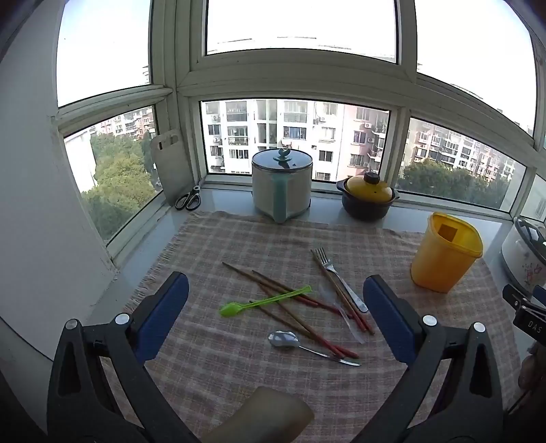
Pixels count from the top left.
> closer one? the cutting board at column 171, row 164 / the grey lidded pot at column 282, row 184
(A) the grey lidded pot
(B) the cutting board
(A)
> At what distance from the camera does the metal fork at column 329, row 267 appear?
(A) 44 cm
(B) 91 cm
(A)
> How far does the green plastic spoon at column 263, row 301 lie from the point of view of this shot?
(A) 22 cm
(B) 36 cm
(B)
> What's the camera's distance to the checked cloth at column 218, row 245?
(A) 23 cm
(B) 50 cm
(B)
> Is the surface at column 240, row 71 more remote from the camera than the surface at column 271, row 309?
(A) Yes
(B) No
(A)
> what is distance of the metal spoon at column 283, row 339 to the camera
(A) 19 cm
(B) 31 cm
(B)
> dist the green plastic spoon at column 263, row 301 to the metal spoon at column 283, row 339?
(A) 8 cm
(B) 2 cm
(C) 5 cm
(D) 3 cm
(A)
